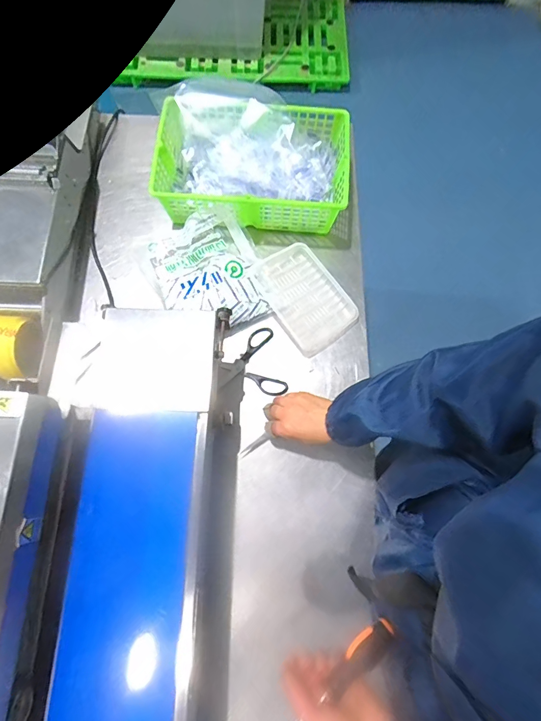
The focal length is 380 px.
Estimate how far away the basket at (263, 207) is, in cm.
71.3
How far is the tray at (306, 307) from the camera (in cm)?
69.3
